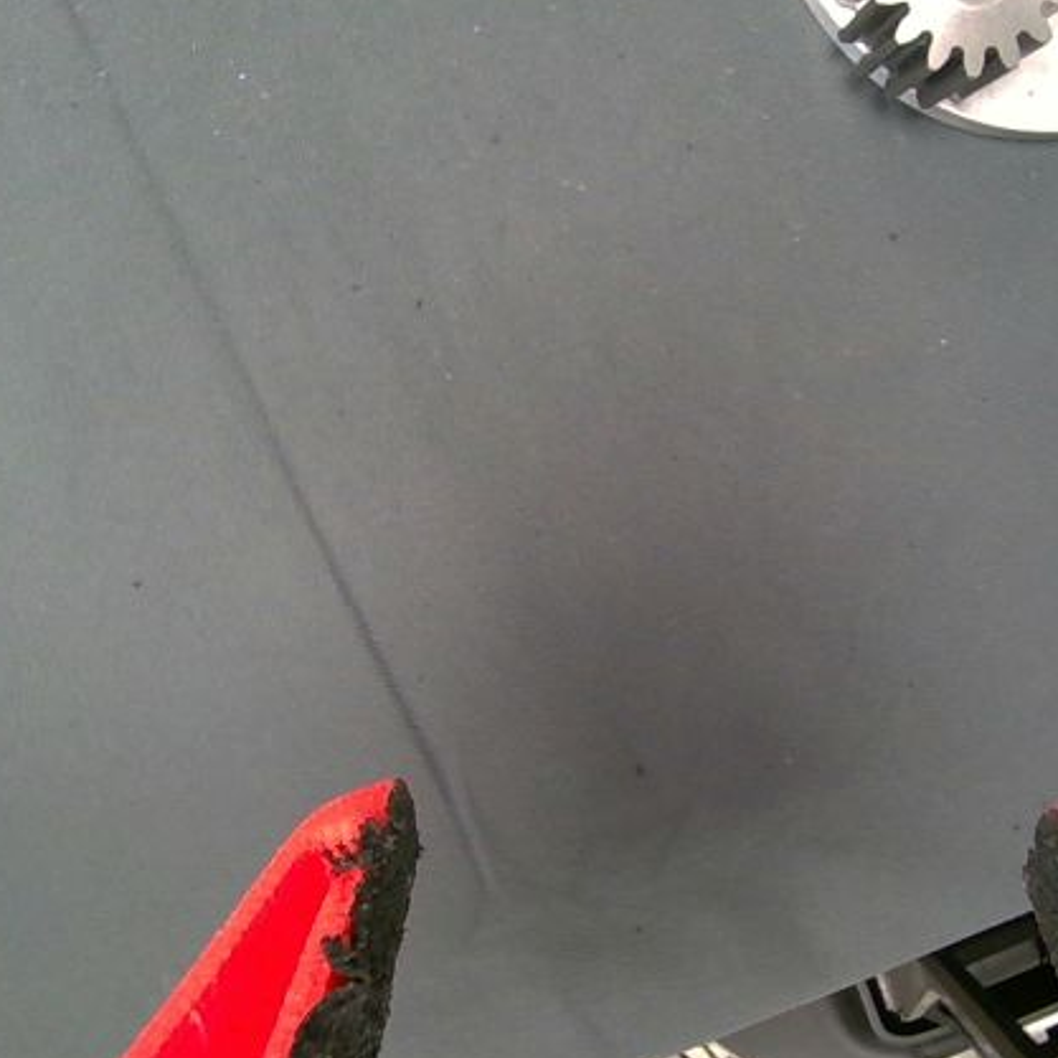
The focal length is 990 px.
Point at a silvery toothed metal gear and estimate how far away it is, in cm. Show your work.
Position in the image: (947, 34)
Edges: (843, 41), (1046, 41)
Apparent size = 1046 - 843 = 203 px
Actual size ≈ 4.6 cm
Distance = focal length × actual size / apparent size = 990 × 4.6 / 203 = 22.4 cm
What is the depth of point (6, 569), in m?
0.23
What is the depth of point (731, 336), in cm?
23.5
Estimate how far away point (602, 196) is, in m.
0.23
